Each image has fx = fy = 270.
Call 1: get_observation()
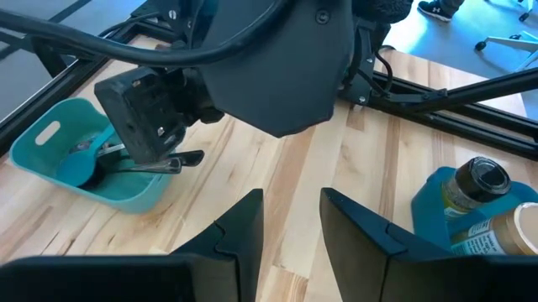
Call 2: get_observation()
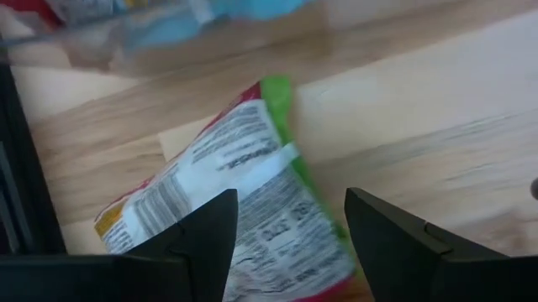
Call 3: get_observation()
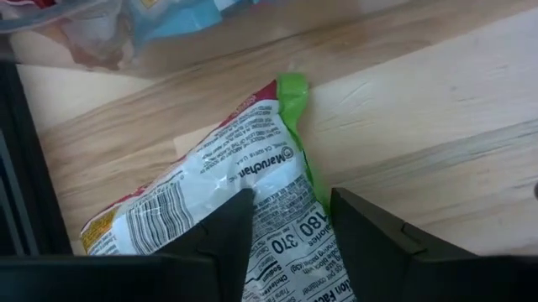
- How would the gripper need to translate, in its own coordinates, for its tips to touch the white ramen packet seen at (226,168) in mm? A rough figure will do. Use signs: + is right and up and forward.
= (-27, 15, -1)
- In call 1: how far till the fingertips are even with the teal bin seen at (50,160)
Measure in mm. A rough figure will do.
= 201
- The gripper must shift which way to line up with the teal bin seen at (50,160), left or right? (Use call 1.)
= left
